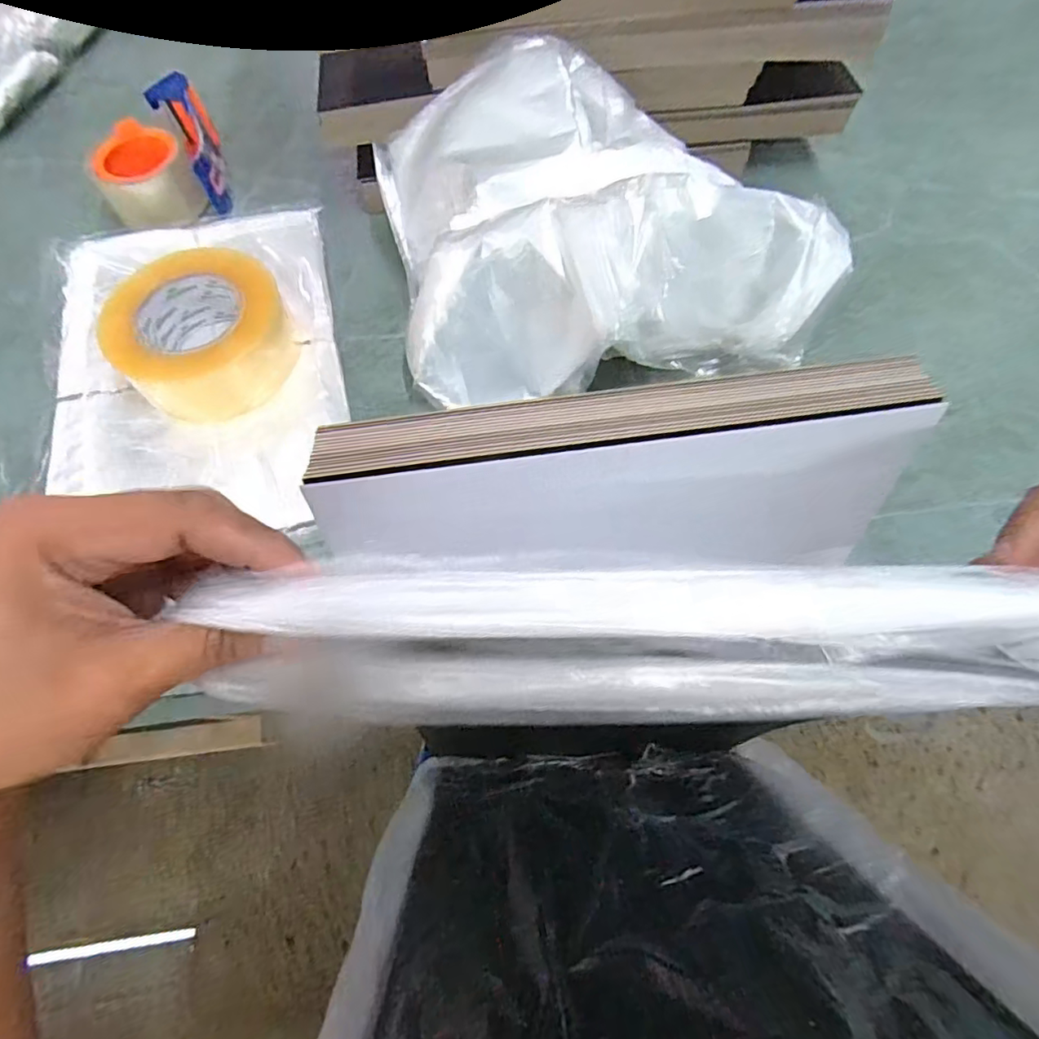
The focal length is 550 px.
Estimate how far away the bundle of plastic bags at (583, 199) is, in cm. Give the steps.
Edges: (389, 226), (845, 229)
Actual size ≈ 35.4 cm
Size in the image = sqrt((845 - 389)^2 + (229 - 226)^2) = 456 px
Distance from the camera = focal length * actual size / size in the image = 550 * 35.4 / 456 = 42.7 cm
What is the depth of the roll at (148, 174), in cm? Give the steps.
Edges: (124, 118), (178, 226)
Actual size ≈ 11.6 cm
Size in the image = sqrt((178 - 124)^2 + (226 - 118)^2) = 121 px
Distance from the camera = focal length * actual size / size in the image = 550 * 11.6 / 121 = 52.7 cm
